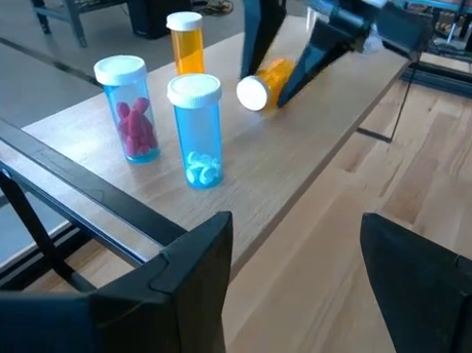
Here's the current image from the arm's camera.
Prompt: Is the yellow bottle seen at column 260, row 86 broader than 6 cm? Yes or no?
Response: No.

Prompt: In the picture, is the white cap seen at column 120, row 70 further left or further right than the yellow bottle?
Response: Left.

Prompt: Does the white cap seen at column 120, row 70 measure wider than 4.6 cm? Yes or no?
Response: No.

